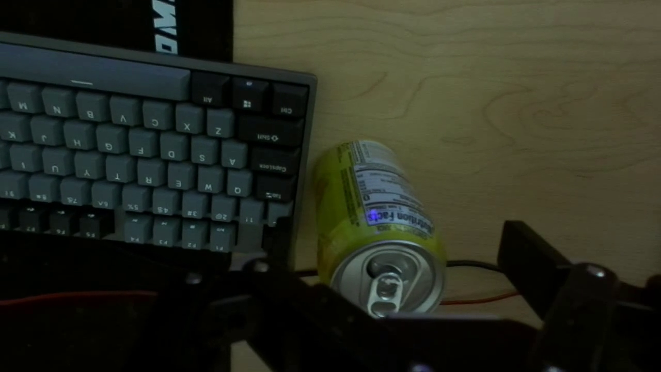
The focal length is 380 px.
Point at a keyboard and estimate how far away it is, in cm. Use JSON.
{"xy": [155, 141], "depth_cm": 24.8}
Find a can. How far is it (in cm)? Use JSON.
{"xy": [382, 252], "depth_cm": 17.8}
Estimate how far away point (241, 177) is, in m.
0.26
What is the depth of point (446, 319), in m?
0.10
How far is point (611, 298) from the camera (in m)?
0.10
